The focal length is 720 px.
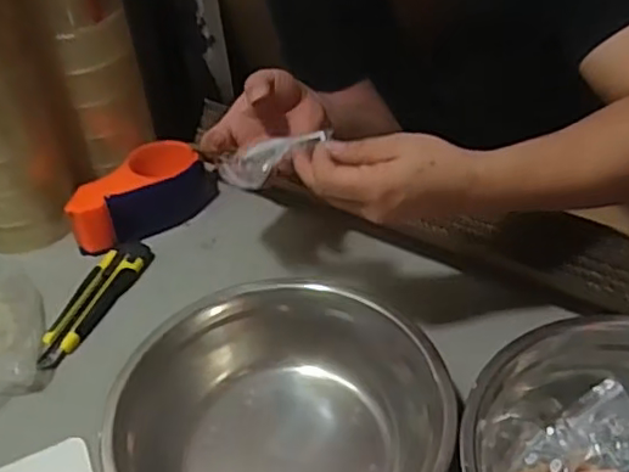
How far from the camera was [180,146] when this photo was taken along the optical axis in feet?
2.598

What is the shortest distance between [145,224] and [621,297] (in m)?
0.464

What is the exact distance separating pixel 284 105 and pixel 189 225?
0.201 metres

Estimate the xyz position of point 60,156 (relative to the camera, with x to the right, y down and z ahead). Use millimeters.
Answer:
(-261, -82, 744)

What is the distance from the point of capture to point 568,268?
2.009 feet

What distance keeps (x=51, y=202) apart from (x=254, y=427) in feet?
1.081

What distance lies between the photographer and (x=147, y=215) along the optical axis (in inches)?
29.60

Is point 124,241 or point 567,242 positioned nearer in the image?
point 567,242

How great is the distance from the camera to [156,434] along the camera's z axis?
1.757 ft

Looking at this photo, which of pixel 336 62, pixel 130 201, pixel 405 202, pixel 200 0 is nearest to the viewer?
pixel 405 202

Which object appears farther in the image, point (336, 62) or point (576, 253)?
point (336, 62)

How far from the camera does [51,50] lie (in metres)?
0.695

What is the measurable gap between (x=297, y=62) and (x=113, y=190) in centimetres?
26.7

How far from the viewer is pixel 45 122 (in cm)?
70.9

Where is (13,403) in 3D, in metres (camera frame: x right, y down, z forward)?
(-0.257, 0.143, 0.621)

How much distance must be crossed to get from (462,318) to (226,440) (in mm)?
260

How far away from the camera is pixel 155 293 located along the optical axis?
715mm

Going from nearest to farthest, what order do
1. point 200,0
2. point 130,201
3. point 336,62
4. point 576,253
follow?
1. point 576,253
2. point 130,201
3. point 336,62
4. point 200,0

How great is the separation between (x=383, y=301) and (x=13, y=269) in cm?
37.4

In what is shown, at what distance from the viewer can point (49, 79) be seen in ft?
2.296

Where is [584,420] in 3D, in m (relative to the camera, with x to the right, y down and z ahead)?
(0.205, 0.140, 0.542)

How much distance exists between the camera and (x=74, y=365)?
646mm

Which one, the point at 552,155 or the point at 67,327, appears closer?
the point at 552,155
